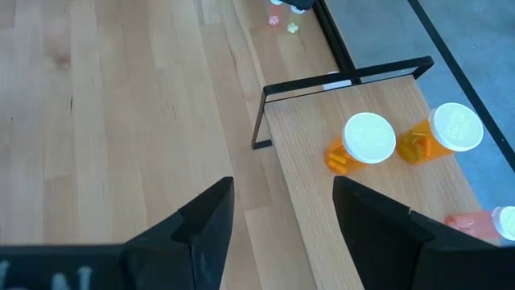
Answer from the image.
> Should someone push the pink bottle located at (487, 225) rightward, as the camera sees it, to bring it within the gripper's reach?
no
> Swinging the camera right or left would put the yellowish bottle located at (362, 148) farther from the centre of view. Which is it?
left
